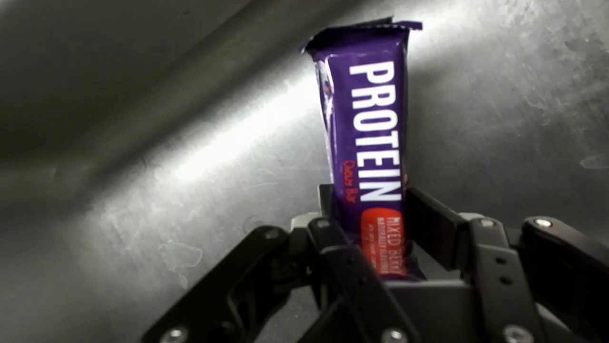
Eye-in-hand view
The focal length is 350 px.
<question>Compute the depth difference, the point at (218, 20) minus the chocolate bar at (368, 128).</question>
<answer>50 millimetres</answer>
<question>Is the point at (381, 51) at less than 300 millimetres from the camera? (yes/no)</question>
<answer>yes</answer>
<question>how far is the point at (218, 20) from the chocolate bar at (368, 128) in real life</question>
<answer>108 millimetres</answer>
